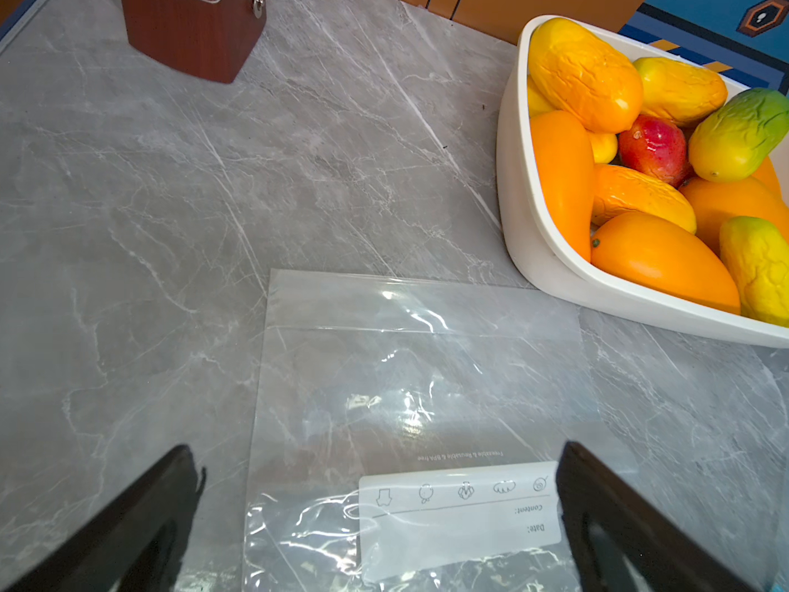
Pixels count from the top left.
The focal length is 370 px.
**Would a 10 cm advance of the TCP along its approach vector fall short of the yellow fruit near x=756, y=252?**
yes

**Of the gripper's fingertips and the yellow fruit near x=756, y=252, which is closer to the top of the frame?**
the yellow fruit near x=756, y=252

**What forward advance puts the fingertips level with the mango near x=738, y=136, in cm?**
26.9

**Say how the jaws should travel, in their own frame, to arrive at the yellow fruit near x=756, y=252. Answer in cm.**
right by 31.4 / down by 5.2 / forward by 21.4

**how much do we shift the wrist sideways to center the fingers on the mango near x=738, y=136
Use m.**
right by 0.312

